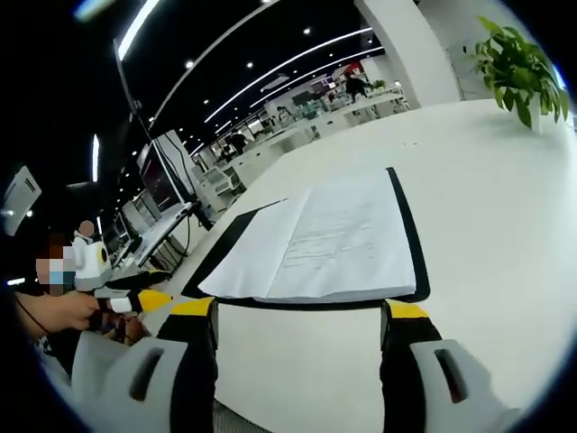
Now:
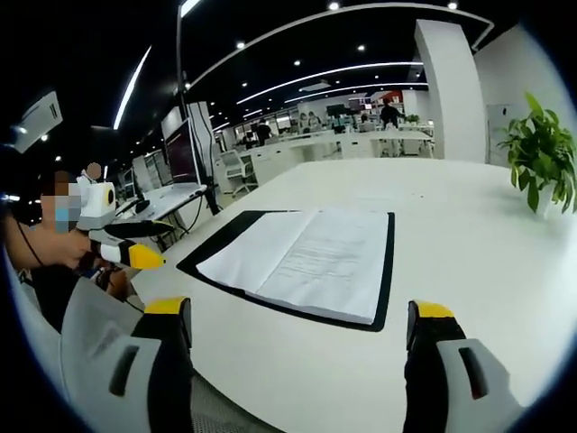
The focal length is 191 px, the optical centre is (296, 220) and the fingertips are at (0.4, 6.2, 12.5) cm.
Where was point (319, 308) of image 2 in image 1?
[344, 293]
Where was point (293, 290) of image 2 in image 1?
[307, 280]
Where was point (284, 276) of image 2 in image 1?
[293, 267]
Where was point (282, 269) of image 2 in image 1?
[289, 260]
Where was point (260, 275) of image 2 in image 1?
[266, 275]
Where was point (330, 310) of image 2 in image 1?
[358, 291]
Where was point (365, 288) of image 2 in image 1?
[391, 252]
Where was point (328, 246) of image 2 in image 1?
[333, 220]
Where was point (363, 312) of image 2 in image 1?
[399, 282]
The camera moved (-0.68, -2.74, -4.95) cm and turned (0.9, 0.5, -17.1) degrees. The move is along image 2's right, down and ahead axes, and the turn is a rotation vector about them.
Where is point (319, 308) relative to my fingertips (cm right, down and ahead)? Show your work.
Match in image 1: (344, 293)
Lens distortion: small
Corrected for the turn = (344, 293) rotated by (-0.9, -0.5, 17.1) degrees = (318, 307)
Disparity in x = 318 − 319 = -1 px, too small to triangulate
Depth by eye ≈ 23.9 cm
Right of the camera ≈ 3.2 cm
Down from the camera ≈ 12.0 cm
Offset = (right, down, depth) − fingertips = (3.2, 12.0, 23.9) − (0.4, 6.2, 12.5) = (2.8, 5.8, 11.4) cm
If I closed now, would that point be between the fingertips? no
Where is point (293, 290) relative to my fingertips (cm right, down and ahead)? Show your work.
Match in image 1: (307, 280)
Lens distortion: small
Corrected for the turn = (307, 280) rotated by (-0.9, -0.5, 17.1) degrees = (287, 284)
Disparity in x = 287 − 293 = -6 px, too small to triangulate
Depth by eye ≈ 28.1 cm
Right of the camera ≈ -0.4 cm
Down from the camera ≈ 10.7 cm
Offset = (right, down, depth) − fingertips = (-0.4, 10.7, 28.1) − (0.4, 6.2, 12.5) = (-0.8, 4.5, 15.6) cm
If I closed now, would that point be between the fingertips? no
